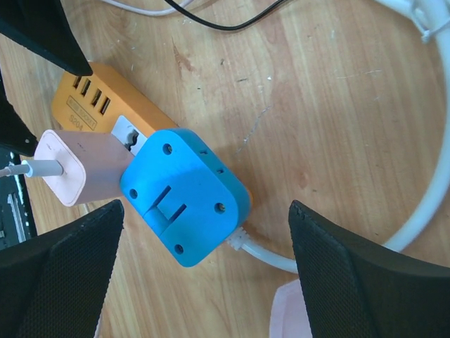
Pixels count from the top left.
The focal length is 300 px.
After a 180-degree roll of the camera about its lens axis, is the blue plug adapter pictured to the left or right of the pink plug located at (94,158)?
left
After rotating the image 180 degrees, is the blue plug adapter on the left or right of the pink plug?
left
